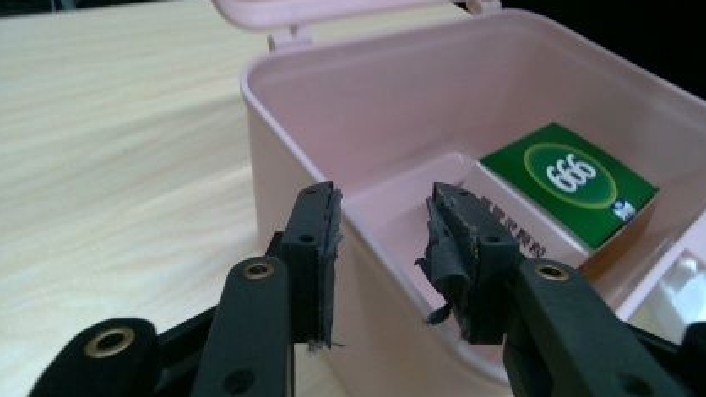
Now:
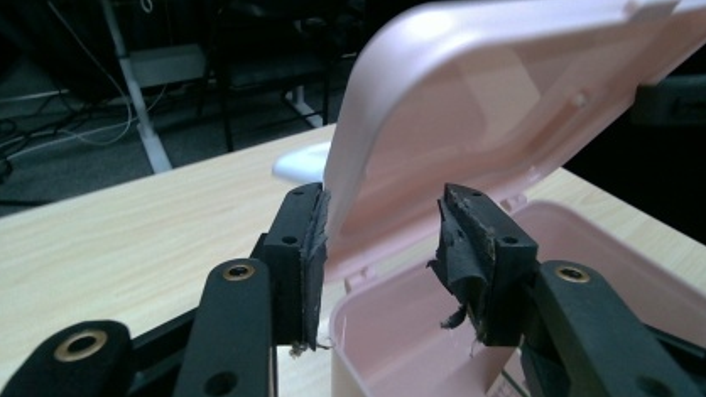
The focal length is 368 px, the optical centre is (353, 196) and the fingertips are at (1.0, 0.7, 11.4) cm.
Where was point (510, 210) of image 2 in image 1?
[481, 12]
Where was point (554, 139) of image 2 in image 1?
out of view
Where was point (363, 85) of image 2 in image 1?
out of view
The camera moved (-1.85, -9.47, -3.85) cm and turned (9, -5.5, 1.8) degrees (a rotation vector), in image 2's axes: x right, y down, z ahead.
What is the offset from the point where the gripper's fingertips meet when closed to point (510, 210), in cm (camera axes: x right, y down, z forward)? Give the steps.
In image 1: (481, 12)
Lens distortion: small
Without the rotation = (481, 12) rotated by (-9, 5.5, -1.8) degrees = (507, 70)
Parallax in y = 70 − 210 = -140 px
Pixels from centre = 70 − 196 = -126 px
Depth = (focal length × move down − pixels from centre × move ahead) ÷ parallax = (368 × (-9.47) − (-126) × (-3.85)) ÷ (-140) = (-3484.96 − 485.1) ÷ (-140) = -3970.06 ÷ (-140) = 28.4 cm
Right of the camera = (x − centre x) × depth ÷ focal length = (510 − 353) × 28.4 ÷ 368 = 12.1 cm
Down from the camera = (y − centre y) × depth ÷ focal length = (210 − 196) × 28.4 ÷ 368 = 1.1 cm
Offset = (right, down, depth) − fingertips = (12.1, 1.1, 28.4) − (1.0, 0.7, 11.4) = (11.1, 0.4, 17.0) cm
Between the fingers? no
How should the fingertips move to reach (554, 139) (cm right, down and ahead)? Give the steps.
In image 1: out of view, so can't triangulate
Depth ≈ 25.1 cm
Right of the camera ≈ 13.9 cm
Down from the camera ≈ -3.9 cm
Offset = (right, down, depth) − fingertips = (13.9, -3.9, 25.1) − (1.0, 0.7, 11.4) = (12.9, -4.6, 13.7) cm
Between the fingers? no
